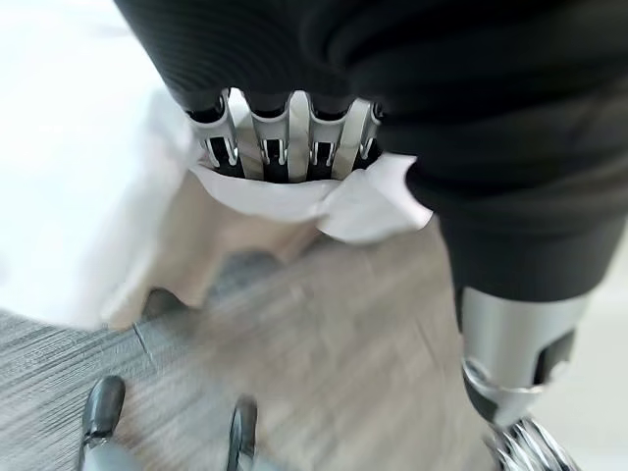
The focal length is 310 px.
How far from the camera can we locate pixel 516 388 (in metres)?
0.08

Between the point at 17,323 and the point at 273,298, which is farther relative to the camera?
the point at 273,298

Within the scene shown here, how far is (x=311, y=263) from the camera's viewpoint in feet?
2.78

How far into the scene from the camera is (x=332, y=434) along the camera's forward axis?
77.7cm

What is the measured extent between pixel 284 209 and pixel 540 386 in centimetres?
12.6

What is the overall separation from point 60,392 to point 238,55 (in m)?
0.68

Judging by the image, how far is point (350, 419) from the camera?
81.8 centimetres

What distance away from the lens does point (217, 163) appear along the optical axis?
14.5cm

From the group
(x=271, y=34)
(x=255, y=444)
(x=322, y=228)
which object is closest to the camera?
(x=271, y=34)

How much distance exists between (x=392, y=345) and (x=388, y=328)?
0.185 ft

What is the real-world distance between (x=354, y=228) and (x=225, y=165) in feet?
0.24

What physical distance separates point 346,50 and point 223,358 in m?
0.71

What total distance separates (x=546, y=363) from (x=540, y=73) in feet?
0.21

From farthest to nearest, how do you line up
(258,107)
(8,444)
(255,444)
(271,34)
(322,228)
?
(255,444) > (8,444) > (322,228) > (258,107) > (271,34)

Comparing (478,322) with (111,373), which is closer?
(478,322)

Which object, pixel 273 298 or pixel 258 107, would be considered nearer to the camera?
pixel 258 107

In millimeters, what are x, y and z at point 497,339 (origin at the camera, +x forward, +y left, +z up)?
(73, -43, -21)

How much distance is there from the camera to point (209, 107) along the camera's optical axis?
0.351 feet

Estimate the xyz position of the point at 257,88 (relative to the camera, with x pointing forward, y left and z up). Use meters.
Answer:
(0.077, 0.015, 0.041)

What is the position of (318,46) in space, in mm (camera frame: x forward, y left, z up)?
(58, 0, 39)

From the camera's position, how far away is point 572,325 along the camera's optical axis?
2.63 inches

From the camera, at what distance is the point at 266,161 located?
0.15 metres

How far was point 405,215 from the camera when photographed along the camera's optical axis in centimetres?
14.3
